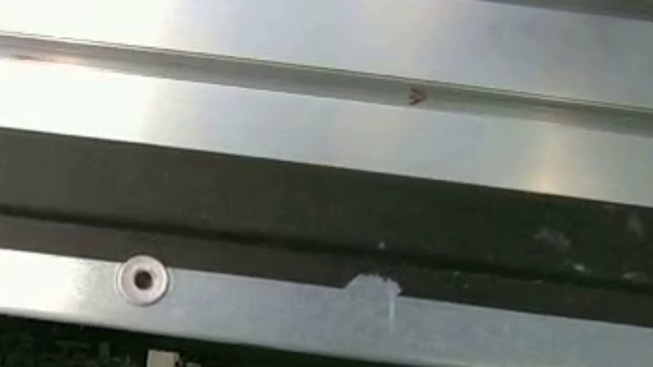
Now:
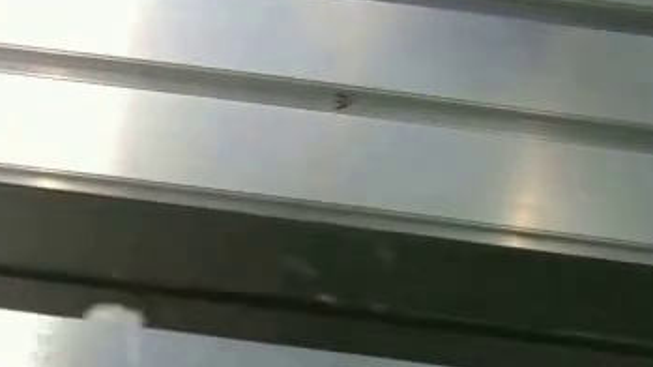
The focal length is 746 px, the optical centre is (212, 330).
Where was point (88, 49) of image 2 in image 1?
[169, 46]
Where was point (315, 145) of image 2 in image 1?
[393, 139]
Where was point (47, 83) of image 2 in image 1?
[129, 79]
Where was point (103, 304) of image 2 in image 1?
[363, 274]
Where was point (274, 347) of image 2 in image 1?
[522, 314]
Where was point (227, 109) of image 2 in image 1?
[306, 104]
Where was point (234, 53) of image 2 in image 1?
[313, 49]
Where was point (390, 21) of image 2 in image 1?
[465, 17]
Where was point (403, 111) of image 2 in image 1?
[479, 106]
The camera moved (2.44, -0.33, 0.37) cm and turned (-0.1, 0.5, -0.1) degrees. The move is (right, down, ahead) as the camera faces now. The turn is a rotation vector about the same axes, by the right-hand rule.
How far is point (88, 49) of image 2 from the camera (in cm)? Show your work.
Same point in image 1: (169, 46)
Lens distortion: small
Corrected for the turn = (169, 46) rotated by (0.1, -0.5, 0.1) degrees = (163, 44)
Disparity in x = 163 - 88 = 75 px
Pixels from centre = 163 - 212 = -49 px
Depth = (focal length × move right - pixels from centre × move ahead) / disparity = (746 × 2.44 - (-49) × 0.37) / 75 = (1820.24 - (-18.13)) / 75 = 1838.37 / 75 = 24.5 cm
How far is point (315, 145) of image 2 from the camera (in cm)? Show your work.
Same point in image 1: (393, 139)
Lens distortion: small
Corrected for the turn = (393, 139) rotated by (0.1, -0.5, 0.1) degrees = (387, 138)
Disparity in x = 387 - 315 = 72 px
Pixels from centre = 387 - 212 = 175 px
Depth = (focal length × move right - pixels from centre × move ahead) / disparity = (746 × 2.44 - 175 × 0.37) / 72 = (1820.24 - 64.75) / 72 = 1755.49 / 72 = 24.4 cm
